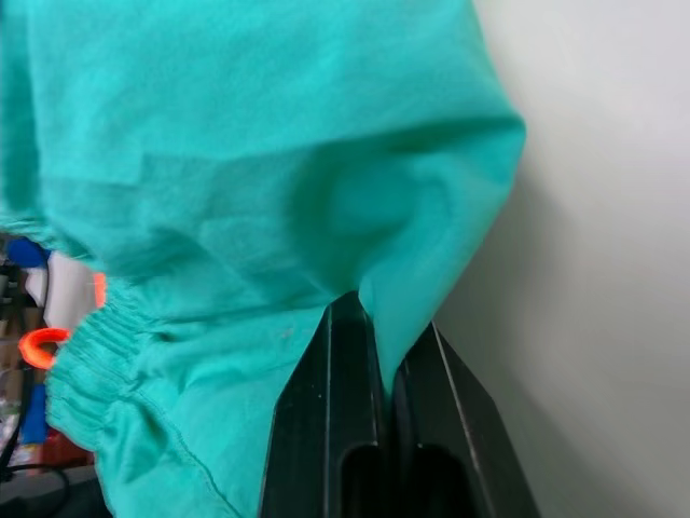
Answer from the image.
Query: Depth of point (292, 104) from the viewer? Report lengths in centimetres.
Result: ~7.2 cm
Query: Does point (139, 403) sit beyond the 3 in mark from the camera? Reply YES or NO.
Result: YES
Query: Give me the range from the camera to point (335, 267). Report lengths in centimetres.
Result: ~8.4 cm
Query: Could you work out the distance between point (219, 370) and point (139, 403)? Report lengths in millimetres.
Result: ~40 mm
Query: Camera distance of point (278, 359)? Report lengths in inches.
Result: ~4.0 in
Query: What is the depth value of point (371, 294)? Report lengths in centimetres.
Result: ~7.5 cm
